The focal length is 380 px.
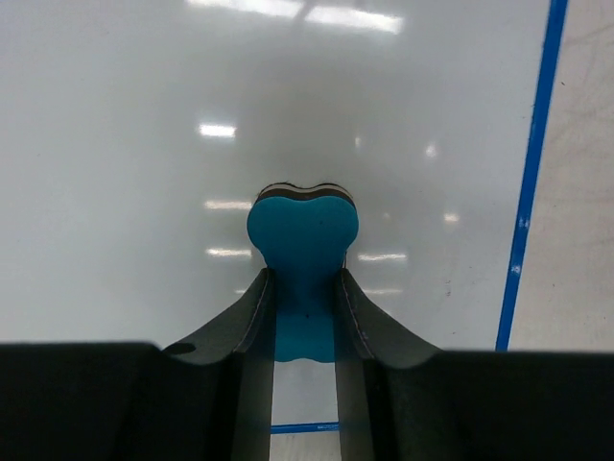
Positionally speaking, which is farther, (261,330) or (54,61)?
(54,61)

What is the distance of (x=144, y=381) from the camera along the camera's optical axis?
1.50 inches

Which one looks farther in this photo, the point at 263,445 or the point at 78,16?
the point at 78,16

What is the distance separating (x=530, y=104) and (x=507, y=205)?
7.6 centimetres

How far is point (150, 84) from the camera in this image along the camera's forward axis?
28.4 centimetres

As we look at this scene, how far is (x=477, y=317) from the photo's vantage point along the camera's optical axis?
0.747 feet

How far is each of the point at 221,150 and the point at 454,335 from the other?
0.200 meters

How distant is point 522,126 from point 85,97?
31.5cm

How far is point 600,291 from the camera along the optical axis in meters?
0.225

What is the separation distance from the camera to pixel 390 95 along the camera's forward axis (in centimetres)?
26.7

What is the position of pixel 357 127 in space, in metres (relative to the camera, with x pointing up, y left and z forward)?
(0.076, -0.035, 0.263)

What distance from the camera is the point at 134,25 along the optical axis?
0.977 ft

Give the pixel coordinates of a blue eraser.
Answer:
[304, 231]

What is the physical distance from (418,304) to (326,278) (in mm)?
107

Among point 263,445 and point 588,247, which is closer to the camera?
point 263,445

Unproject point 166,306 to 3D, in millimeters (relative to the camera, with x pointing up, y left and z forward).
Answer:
(-45, 90, 238)

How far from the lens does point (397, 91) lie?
267 mm

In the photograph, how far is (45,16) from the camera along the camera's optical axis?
0.307 metres
